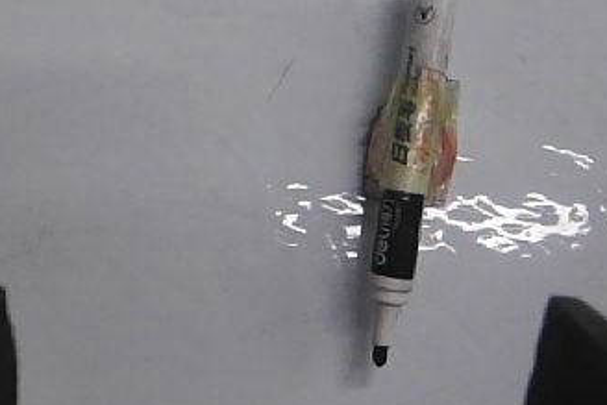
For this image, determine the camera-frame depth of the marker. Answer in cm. 29.3 cm
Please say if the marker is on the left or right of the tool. Right
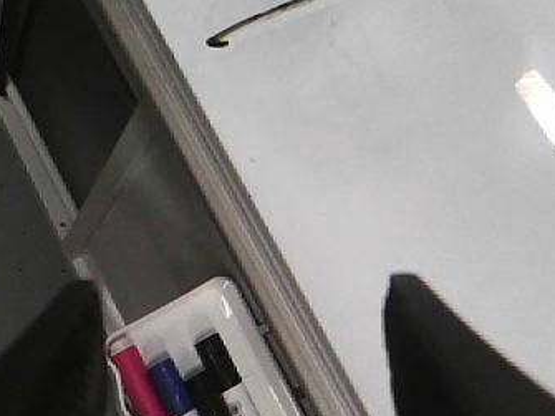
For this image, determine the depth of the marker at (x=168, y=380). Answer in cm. 45.1 cm
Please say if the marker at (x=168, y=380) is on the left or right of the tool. Left
